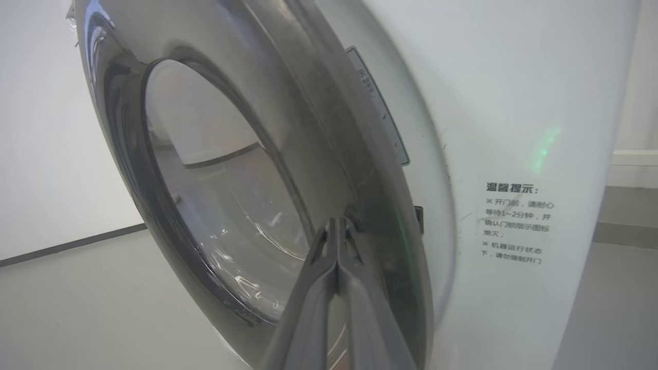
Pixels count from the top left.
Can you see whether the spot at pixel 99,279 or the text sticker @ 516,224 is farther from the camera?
spot at pixel 99,279
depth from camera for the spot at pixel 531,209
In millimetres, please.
108
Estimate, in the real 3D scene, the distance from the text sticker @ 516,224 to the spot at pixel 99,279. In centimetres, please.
144.6
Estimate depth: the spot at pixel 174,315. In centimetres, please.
76.8
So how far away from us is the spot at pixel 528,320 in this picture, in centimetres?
12.7
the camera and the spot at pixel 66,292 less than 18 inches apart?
No.
